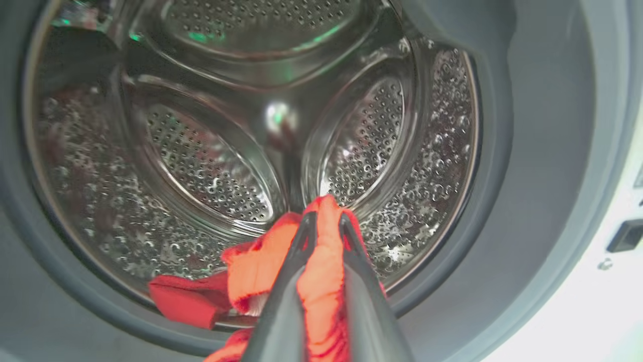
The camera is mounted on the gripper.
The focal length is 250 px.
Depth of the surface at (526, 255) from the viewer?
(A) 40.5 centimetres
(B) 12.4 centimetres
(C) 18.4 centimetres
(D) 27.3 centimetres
(B)
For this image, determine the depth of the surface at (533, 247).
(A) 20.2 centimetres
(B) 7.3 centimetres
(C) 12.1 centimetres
(C)
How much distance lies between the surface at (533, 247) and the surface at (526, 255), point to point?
0.6 centimetres
